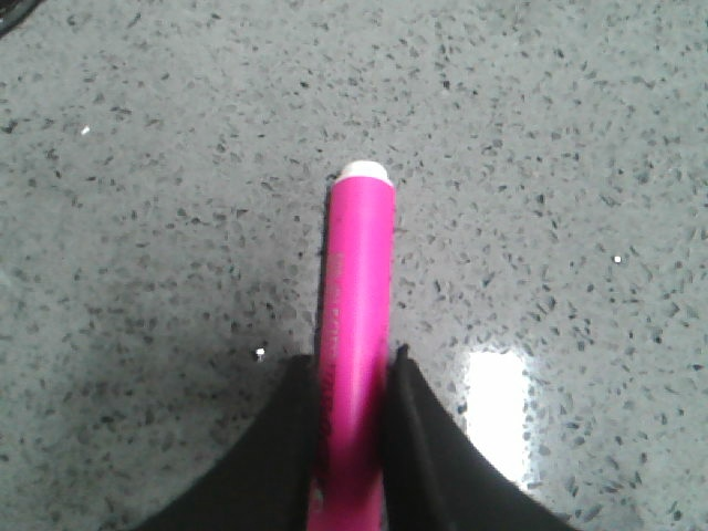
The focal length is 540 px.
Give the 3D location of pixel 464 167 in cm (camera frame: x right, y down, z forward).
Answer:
(2.9, -2.0, 14.5)

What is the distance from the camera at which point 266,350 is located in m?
0.13

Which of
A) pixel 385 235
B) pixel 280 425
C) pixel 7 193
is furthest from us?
pixel 7 193

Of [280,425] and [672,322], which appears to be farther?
[672,322]

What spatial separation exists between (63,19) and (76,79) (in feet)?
0.07

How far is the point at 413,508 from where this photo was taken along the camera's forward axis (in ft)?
0.25

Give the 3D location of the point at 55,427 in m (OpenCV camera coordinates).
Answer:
(-0.069, 0.043, 0.128)

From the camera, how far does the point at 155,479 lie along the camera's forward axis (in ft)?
0.41

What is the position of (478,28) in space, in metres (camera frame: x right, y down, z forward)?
(0.035, -0.061, 0.157)

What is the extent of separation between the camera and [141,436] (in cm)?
12.7

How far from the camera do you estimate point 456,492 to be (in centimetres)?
6.9

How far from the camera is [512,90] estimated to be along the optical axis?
15.1cm

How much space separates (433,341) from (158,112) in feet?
0.31

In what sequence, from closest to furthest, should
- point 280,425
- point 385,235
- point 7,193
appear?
point 280,425, point 385,235, point 7,193

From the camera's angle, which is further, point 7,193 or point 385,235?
point 7,193

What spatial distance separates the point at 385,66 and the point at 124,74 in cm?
7.3

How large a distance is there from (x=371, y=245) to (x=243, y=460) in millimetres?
54

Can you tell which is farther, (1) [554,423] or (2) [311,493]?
(1) [554,423]

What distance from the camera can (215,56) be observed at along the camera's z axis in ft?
0.51

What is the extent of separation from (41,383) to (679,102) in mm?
179

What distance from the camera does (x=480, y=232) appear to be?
140 millimetres

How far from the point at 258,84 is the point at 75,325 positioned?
0.08m

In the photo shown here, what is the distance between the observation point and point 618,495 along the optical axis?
123 millimetres
